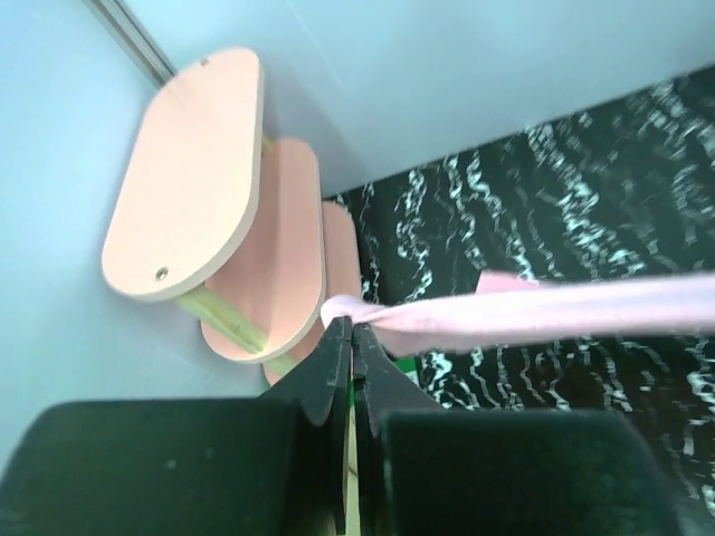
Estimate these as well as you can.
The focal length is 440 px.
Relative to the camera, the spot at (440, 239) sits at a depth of 0.750 meters.
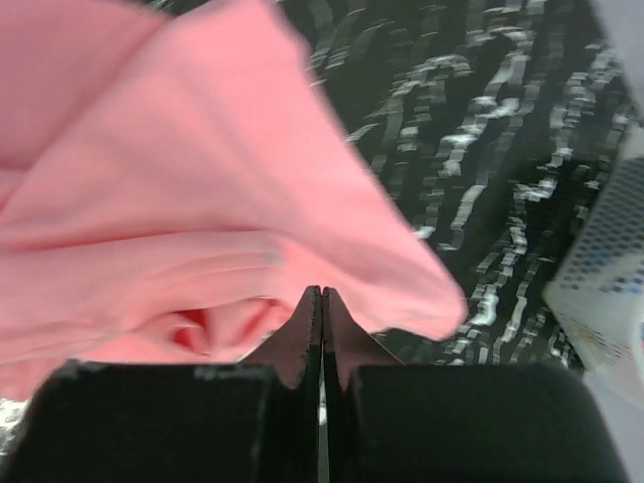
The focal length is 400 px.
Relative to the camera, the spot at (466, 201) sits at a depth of 0.348 meters.
